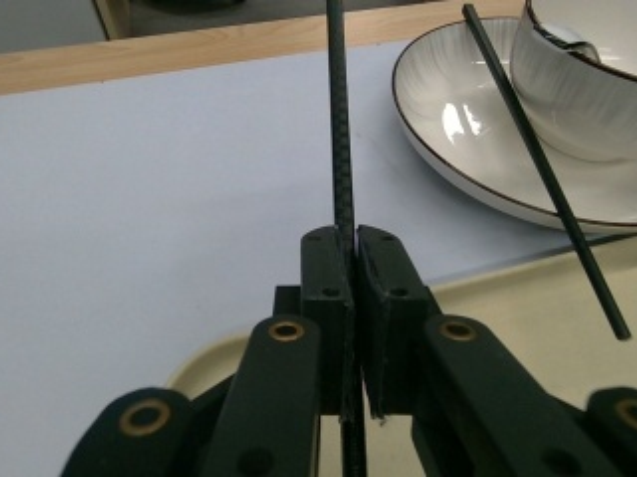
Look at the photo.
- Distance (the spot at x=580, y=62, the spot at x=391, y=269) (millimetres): 165
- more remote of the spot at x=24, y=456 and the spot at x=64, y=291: spot at x=64, y=291
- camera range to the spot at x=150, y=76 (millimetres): 292
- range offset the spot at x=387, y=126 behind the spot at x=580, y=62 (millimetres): 81
